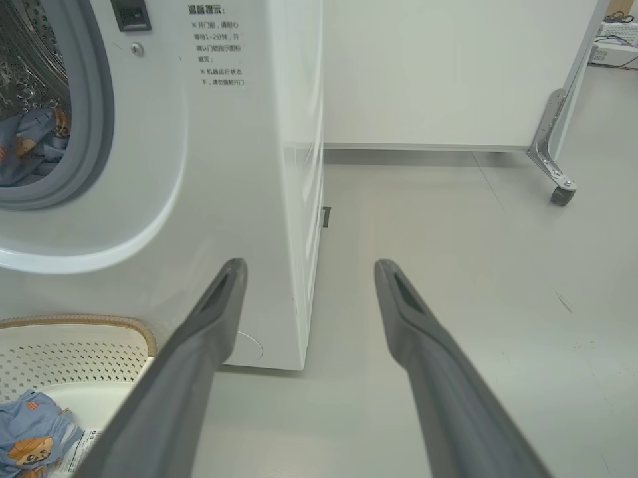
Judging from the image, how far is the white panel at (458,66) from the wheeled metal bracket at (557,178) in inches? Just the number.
14.6
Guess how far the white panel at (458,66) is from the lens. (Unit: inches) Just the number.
30.6
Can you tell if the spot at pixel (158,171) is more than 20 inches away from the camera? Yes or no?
No.
